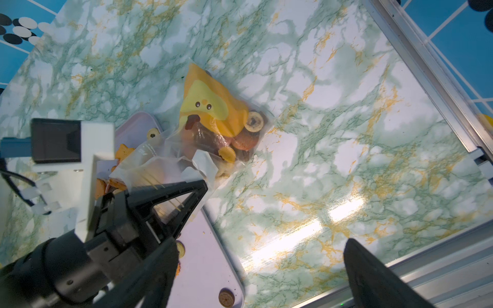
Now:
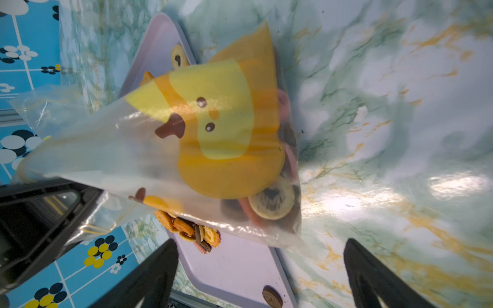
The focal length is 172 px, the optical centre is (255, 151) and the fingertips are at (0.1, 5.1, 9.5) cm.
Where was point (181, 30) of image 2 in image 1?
[157, 120]
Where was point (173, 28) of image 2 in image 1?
[149, 118]
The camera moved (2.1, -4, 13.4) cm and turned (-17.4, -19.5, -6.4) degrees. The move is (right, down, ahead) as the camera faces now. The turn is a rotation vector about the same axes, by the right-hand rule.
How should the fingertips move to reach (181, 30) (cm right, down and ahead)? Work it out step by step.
In image 1: (157, 120)
Lens distortion: small
Without the rotation = (157, 120) rotated by (17.4, 19.5, 6.4) degrees = (225, 61)
Shift in x = 225 - 181 = 44 px
Pixels from centre = 225 - 255 = -30 px
Depth = (focal length * move right - pixels from centre * move ahead) / shift = (172 * 2.1 - (-30) * 13.4) / 44 = (361.2 - (-402)) / 44 = 763.2 / 44 = 17.3 cm
Right of the camera ~ -7.5 cm
Down from the camera ~ -11.3 cm
From the fingertips = (right, down, depth) - fingertips = (-7.5, -11.3, 17.3) - (0.1, 5.1, 9.5) = (-7.6, -16.4, 7.8) cm
If I closed now, would that point be between the fingertips? no
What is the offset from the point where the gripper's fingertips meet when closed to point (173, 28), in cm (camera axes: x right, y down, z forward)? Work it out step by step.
In image 1: (149, 118)
Lens distortion: small
Without the rotation = (149, 118) rotated by (17.4, 19.5, 6.4) degrees = (218, 59)
Shift in x = 218 - 173 = 45 px
Pixels from centre = 218 - 255 = -37 px
Depth = (focal length * move right - pixels from centre * move ahead) / shift = (172 * 2.1 - (-37) * 13.4) / 45 = (361.2 - (-495.8)) / 45 = 857 / 45 = 19.0 cm
Right of the camera ~ -9.2 cm
Down from the camera ~ -12.7 cm
From the fingertips = (right, down, depth) - fingertips = (-9.2, -12.7, 19.0) - (0.1, 5.1, 9.5) = (-9.3, -17.8, 9.5) cm
If I closed now, would that point be between the fingertips? no
